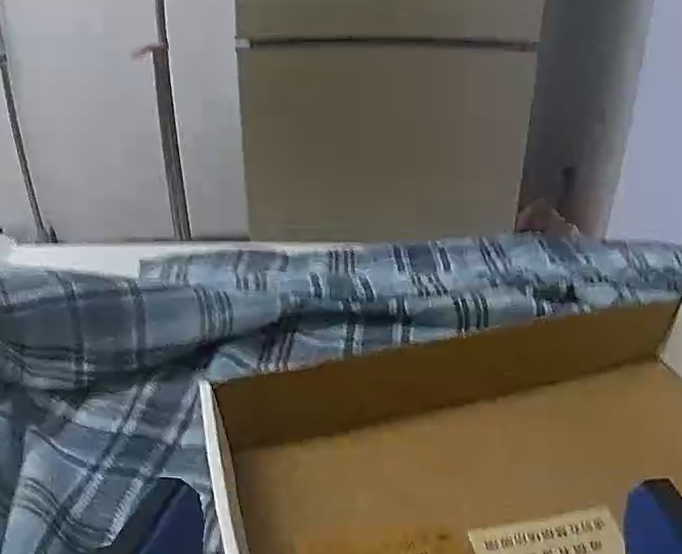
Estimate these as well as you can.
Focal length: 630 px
Prompt: What is the depth value of pixel [245, 516]?
[A] 23 centimeters
[B] 33 centimeters
[C] 16 centimeters
[D] 11 centimeters
Response: [A] 23 centimeters

Prompt: Tell me which of pixel [441, 73] and pixel [246, 409] is more distant from the lens.
[A] pixel [246, 409]
[B] pixel [441, 73]
Response: [B] pixel [441, 73]

Prompt: Of the two, pixel [481, 475] and pixel [120, 30], which one is farther back?
[A] pixel [481, 475]
[B] pixel [120, 30]
Response: [B] pixel [120, 30]

Prompt: What's the distance to pixel [141, 449] from the camera position?
[A] 41 centimeters
[B] 26 centimeters
Response: [B] 26 centimeters

Prompt: I want to know how far pixel [616, 70] is from the camera.
[A] 244 centimeters
[B] 120 centimeters
[C] 171 centimeters
Response: [B] 120 centimeters

